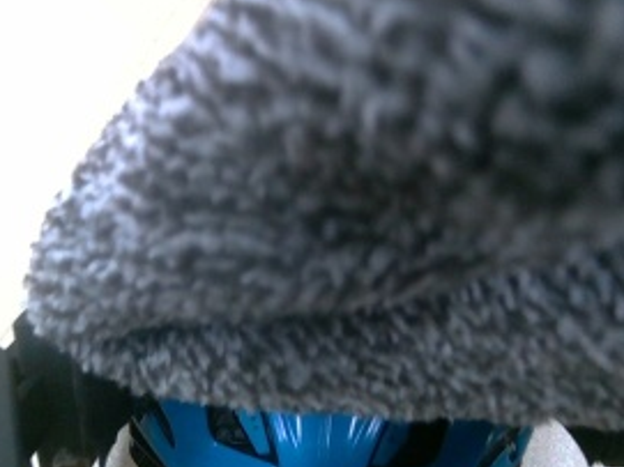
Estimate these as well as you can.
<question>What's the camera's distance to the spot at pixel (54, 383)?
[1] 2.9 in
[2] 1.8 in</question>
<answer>1</answer>
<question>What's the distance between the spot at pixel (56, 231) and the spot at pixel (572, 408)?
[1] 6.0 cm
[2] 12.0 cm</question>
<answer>1</answer>
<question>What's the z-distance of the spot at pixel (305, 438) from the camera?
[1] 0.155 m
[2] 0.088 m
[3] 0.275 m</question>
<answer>2</answer>
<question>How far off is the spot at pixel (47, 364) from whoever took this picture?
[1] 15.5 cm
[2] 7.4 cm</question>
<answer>2</answer>
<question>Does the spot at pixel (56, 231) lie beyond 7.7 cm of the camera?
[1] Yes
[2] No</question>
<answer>2</answer>
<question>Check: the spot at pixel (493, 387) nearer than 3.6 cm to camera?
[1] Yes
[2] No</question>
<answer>2</answer>
